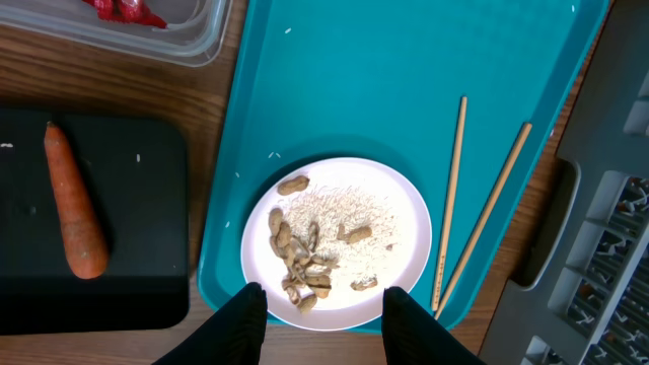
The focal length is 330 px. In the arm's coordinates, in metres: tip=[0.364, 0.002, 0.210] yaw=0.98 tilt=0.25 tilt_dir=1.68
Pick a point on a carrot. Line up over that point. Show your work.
Carrot: at (84, 242)
Where the gripper would land: (279, 152)
Gap right in the image ≈ -0.160 m
Gap up in the image ≈ -0.064 m
Image right, in the arm's axes = (cos(yaw), sin(yaw)) = (cos(0.98), sin(0.98)) = (0.557, 0.830)
Image up, in the arm's axes = (-sin(yaw), cos(yaw)) = (-0.830, 0.557)
Move = gap right × image right + gap up × image up = -0.160 × (0.557, 0.830) + (-0.064) × (-0.830, 0.557) = (-0.036, -0.168) m
New position = tip + move = (0.364, 0.002) + (-0.036, -0.168) = (0.328, -0.166) m
Length of the move = √((-0.036)² + (-0.168)²) = 0.172 m
Lined up to begin with (within 0.02 m)? 0.172 ≥ 0.02, so no
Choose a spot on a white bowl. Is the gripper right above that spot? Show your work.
White bowl: at (337, 172)
Where the gripper would land: (279, 152)
Gap right in the image ≈ 0.053 m
Gap up in the image ≈ -0.021 m
Image right, in the arm's axes = (cos(yaw), sin(yaw)) = (cos(0.98), sin(0.98)) = (0.557, 0.830)
Image up, in the arm's axes = (-sin(yaw), cos(yaw)) = (-0.830, 0.557)
Move = gap right × image right + gap up × image up = 0.053 × (0.557, 0.830) + (-0.021) × (-0.830, 0.557) = (0.047, 0.032) m
New position = tip + move = (0.364, 0.002) + (0.047, 0.032) = (0.411, 0.034) m
Length of the move = √(0.047² + 0.032²) = 0.057 m
Lined up (within 0.02 m)? 0.057 ≥ 0.02, so no
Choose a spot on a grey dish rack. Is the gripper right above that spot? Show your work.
Grey dish rack: at (571, 318)
Where the gripper would land: (279, 152)
Gap right in the image ≈ 0.283 m
Gap up in the image ≈ -0.165 m
Image right, in the arm's axes = (cos(yaw), sin(yaw)) = (cos(0.98), sin(0.98)) = (0.557, 0.830)
Image up, in the arm's axes = (-sin(yaw), cos(yaw)) = (-0.830, 0.557)
Move = gap right × image right + gap up × image up = 0.283 × (0.557, 0.830) + (-0.165) × (-0.830, 0.557) = (0.295, 0.143) m
New position = tip + move = (0.364, 0.002) + (0.295, 0.143) = (0.659, 0.145) m
Length of the move = √(0.295² + 0.143²) = 0.328 m
Lined up (within 0.02 m)? 0.328 ≥ 0.02, so no
